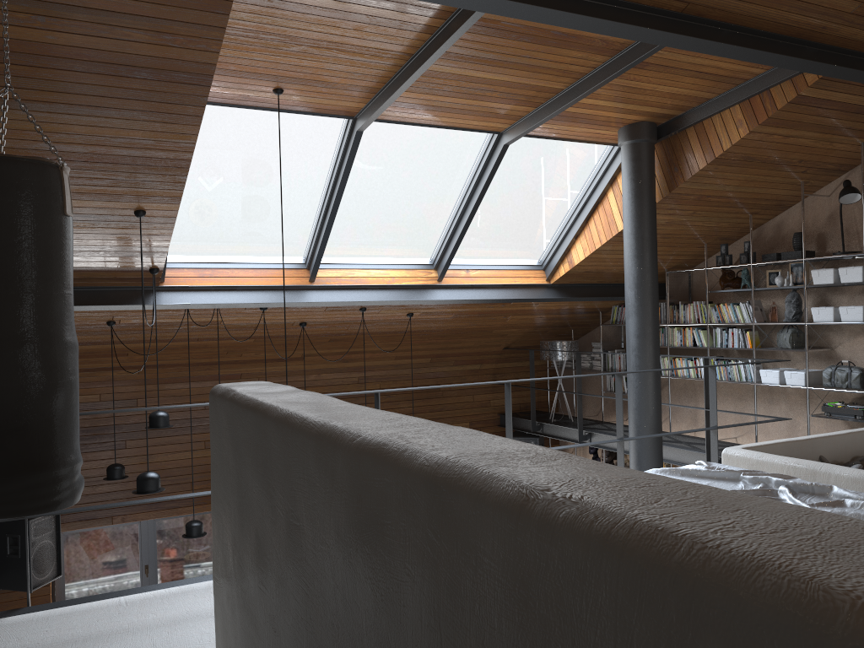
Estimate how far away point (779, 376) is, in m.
7.089
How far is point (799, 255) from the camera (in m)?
6.915
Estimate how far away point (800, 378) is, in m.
6.850
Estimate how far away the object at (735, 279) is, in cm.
761.0
